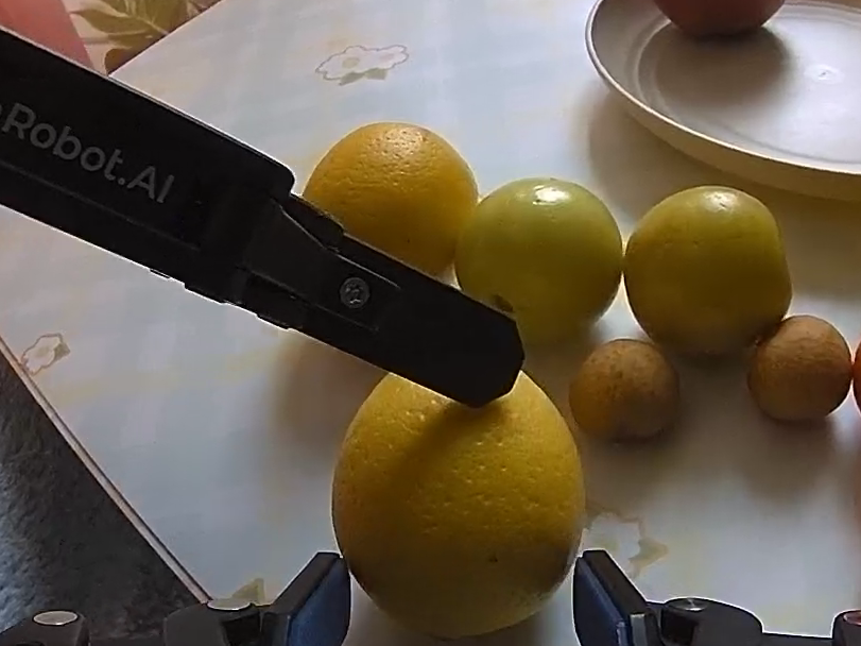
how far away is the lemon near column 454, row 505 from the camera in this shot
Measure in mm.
130 millimeters from the camera.
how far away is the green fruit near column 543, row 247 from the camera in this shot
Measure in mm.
206 millimeters from the camera.
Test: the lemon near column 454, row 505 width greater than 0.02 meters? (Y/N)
Y.
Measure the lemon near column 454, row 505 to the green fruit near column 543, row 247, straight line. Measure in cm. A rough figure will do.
Somewhere around 10 centimeters.
